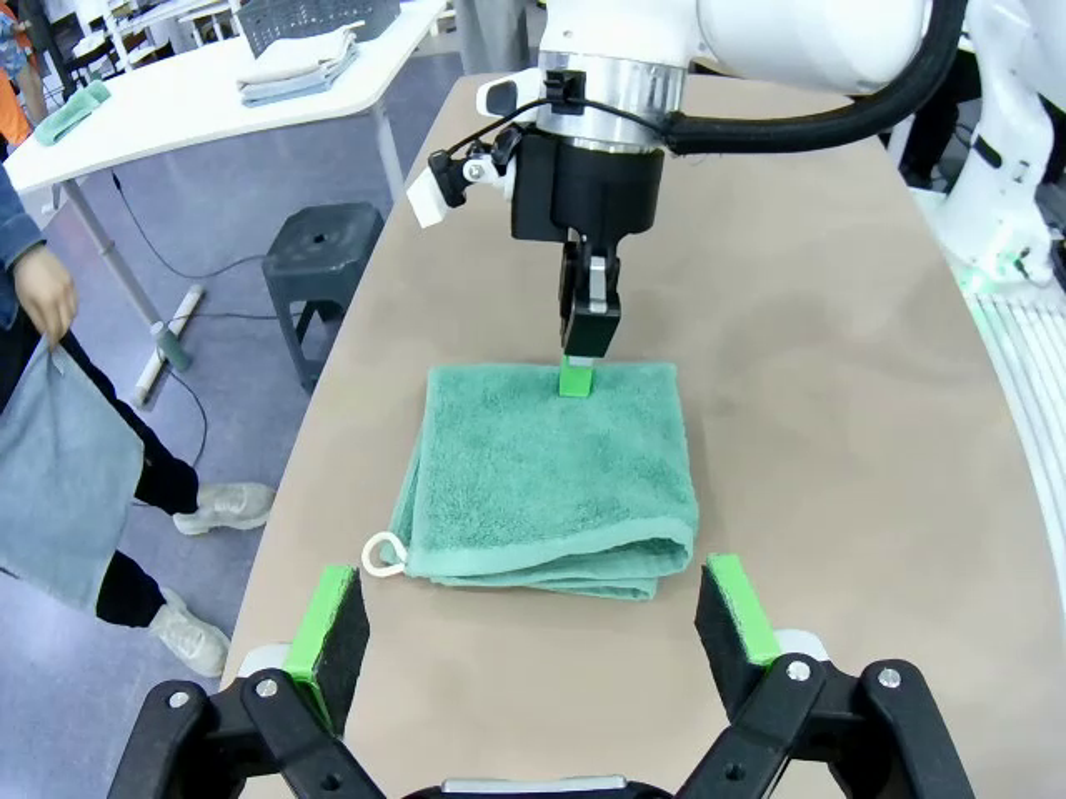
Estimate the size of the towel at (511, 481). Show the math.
True span ≈ 19.5 cm
Opposite edges: (405, 481), (690, 481)
Span in the image = 690 − 405 = 285 px
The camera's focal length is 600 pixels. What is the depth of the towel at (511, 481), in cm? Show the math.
Depth = focal length × true span / span in the image = 600 × 19.5 / 285 = 41.1 cm
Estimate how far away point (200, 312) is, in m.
1.908
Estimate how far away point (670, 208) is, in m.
0.578
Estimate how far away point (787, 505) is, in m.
0.385
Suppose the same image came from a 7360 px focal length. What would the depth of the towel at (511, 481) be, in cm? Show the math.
Depth = focal length × true span / span in the image = 7360 × 19.5 / 285 = 503.6 cm
